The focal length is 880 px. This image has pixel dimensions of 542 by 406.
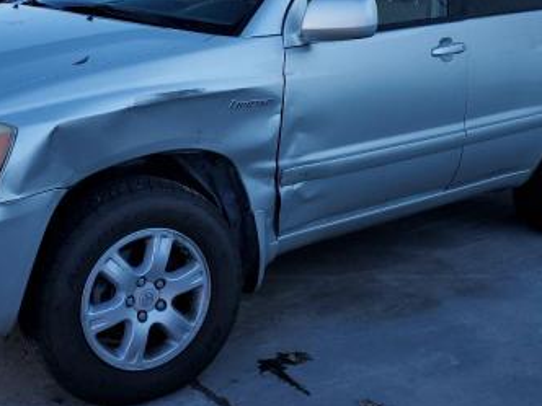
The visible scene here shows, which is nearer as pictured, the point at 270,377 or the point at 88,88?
the point at 88,88

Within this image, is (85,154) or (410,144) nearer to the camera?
(85,154)

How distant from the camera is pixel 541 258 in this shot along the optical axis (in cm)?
466

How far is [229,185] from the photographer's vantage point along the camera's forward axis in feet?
10.5

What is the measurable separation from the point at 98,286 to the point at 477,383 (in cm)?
145

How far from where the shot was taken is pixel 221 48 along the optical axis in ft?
9.99

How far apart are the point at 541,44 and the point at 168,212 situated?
238 centimetres

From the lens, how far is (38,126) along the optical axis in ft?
8.31

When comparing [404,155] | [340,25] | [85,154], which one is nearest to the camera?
[85,154]

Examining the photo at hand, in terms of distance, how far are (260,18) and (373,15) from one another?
1.34 feet

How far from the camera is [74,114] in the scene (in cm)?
260

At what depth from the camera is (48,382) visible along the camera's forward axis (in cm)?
311

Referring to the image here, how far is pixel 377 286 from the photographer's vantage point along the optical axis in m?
4.14

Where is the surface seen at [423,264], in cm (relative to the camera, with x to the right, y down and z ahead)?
(75, 30, 445)

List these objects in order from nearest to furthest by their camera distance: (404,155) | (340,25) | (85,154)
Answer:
1. (85,154)
2. (340,25)
3. (404,155)

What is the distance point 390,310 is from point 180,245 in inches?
51.2

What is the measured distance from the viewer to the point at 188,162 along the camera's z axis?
3040 mm

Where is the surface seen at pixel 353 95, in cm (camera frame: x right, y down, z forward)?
(32, -42, 343)

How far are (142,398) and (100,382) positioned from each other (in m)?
0.19

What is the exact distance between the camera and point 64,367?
108 inches

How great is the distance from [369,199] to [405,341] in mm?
593

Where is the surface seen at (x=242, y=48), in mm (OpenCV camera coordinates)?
(-101, -549, 3085)
